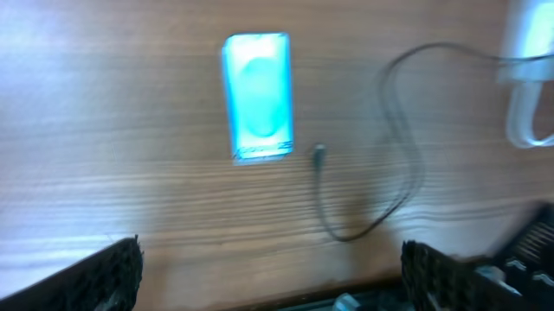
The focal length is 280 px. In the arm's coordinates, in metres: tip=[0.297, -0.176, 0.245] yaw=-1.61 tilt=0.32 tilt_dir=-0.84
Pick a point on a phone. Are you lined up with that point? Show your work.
Phone: at (256, 52)
Going straight down, the gripper lands at: (226, 136)
Offset right in the image: about 0.036 m
Offset up in the image: about 0.097 m
Image right, in the arm's axes = (cos(yaw), sin(yaw)) = (cos(-1.61), sin(-1.61)) = (-0.039, -0.999)
Image up, in the arm's axes = (-sin(yaw), cos(yaw)) = (0.999, -0.039)
Move = offset right * image right + offset up * image up = 0.036 * (-0.039, -0.999) + 0.097 * (0.999, -0.039) = (0.095, -0.040) m
Target = tip + move = (0.297, -0.176) + (0.095, -0.040) = (0.392, -0.216) m
Length of the move = sqrt(0.095^2 + (-0.040)^2) = 0.103 m
Lined up (within 0.02 m)? 0.103 >= 0.02, so no
